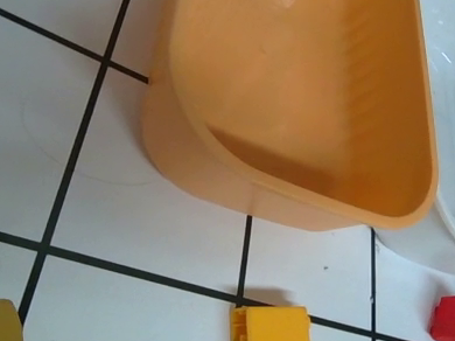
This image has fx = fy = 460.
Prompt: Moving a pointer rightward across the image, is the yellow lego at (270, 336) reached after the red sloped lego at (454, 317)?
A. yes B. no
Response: B

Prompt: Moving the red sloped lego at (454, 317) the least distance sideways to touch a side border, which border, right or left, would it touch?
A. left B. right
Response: B

